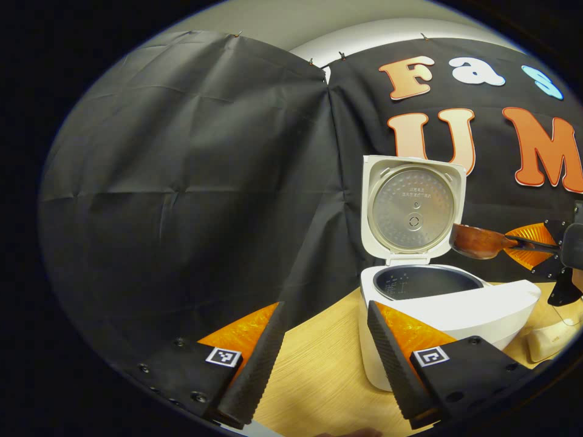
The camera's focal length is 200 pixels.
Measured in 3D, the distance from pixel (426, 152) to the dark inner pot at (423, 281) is 0.49 m.
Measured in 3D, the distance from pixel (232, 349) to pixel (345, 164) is 0.88 m.
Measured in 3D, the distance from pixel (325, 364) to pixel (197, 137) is 0.73 m.
